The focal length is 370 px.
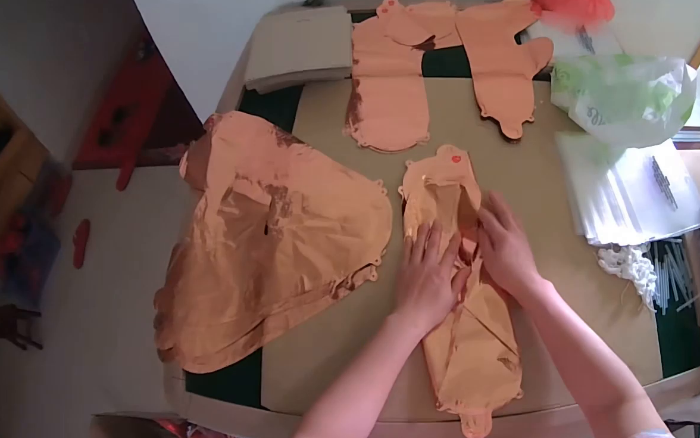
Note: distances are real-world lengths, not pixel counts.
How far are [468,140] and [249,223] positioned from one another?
1.283 ft

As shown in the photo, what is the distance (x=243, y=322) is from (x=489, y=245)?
37.8 centimetres

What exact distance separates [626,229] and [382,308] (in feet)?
1.32

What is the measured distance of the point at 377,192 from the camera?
570 millimetres

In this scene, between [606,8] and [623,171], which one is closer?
[623,171]

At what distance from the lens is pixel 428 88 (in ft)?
2.16

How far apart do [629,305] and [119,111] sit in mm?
2339

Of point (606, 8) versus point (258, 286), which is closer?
point (258, 286)

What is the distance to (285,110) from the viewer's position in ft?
2.21

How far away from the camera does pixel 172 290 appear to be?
0.56m

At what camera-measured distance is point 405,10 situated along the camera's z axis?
0.75 meters

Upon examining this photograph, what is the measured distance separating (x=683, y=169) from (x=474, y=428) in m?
0.61

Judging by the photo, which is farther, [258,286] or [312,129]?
[312,129]

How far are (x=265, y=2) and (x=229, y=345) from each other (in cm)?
85.1

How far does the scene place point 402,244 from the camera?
1.736ft

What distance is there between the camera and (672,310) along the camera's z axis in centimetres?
41.6

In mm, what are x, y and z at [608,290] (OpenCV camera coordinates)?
(380, 125, 447)

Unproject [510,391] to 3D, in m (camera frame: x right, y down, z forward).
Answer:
(0.199, 0.242, 0.421)

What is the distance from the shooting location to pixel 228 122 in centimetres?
68.3

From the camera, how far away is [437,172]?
563mm

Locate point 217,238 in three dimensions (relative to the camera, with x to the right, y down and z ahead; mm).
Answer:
(-220, 37, 579)
